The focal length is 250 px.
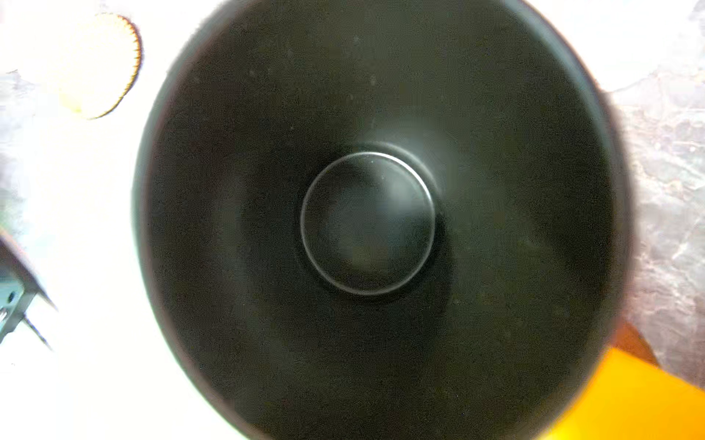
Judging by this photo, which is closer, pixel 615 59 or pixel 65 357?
pixel 615 59

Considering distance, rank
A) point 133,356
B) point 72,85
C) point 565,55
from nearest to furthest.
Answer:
point 565,55 < point 133,356 < point 72,85

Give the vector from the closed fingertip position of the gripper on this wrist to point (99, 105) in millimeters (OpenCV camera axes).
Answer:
(-252, -154, 157)

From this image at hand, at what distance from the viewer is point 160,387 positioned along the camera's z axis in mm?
210

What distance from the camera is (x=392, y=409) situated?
0.085m

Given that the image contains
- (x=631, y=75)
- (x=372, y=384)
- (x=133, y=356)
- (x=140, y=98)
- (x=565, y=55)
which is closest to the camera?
(x=565, y=55)

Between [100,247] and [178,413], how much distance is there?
6.31 inches

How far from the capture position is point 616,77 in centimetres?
16.5

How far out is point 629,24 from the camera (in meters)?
0.166

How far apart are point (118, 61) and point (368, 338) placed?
34.4 cm

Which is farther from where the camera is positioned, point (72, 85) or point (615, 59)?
point (72, 85)

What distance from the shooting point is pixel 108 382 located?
21.9cm

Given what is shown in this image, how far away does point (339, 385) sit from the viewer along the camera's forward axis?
7.0 cm

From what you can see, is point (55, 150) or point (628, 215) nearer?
point (628, 215)

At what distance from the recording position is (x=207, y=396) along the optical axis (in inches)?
2.72

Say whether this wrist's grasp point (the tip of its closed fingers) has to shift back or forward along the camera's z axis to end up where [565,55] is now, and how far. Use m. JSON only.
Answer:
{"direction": "back", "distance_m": 0.037}

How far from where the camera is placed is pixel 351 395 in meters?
0.073

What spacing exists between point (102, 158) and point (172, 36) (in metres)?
0.133

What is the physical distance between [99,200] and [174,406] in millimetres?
193

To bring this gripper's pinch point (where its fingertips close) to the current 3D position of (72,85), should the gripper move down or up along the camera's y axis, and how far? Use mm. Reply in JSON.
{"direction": "up", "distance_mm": 178}

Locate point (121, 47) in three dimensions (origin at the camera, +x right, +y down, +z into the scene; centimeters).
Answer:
(-23.3, -16.0, 25.3)

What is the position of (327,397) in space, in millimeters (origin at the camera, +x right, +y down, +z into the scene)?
(-5, 46, 66)

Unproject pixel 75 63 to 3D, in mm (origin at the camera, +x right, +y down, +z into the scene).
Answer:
(-291, -150, 263)

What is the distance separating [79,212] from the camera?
0.245 metres

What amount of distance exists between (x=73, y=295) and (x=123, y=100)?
0.183 meters

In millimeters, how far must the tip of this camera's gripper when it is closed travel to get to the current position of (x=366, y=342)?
24

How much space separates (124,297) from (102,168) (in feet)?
0.400
